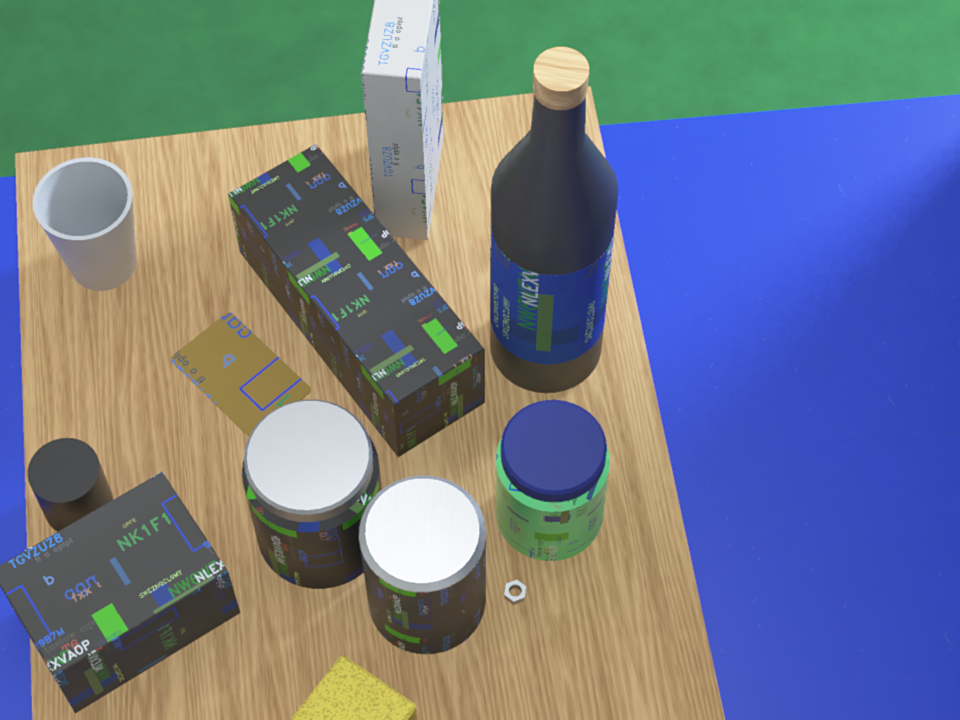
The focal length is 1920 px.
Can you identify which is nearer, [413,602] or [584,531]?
[413,602]

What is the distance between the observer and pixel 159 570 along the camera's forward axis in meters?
1.15

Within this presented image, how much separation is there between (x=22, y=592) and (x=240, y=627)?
140mm

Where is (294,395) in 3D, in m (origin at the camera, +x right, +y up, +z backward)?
(-0.124, -0.024, -1.284)

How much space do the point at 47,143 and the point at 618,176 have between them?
3.213ft

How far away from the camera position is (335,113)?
2.17 metres

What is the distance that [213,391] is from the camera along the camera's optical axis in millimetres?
1285

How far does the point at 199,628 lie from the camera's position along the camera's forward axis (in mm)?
1189

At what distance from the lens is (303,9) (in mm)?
2243

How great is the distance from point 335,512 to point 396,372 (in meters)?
0.12

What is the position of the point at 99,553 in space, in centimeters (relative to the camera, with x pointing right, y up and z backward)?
(-22.9, -11.6, -115.5)

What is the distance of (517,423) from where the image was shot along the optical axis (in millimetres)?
1160

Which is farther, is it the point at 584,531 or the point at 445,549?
the point at 584,531

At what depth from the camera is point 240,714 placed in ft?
3.86

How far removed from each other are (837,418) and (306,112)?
1.04 meters

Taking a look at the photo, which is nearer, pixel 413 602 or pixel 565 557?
pixel 413 602

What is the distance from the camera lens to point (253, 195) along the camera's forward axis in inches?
50.15
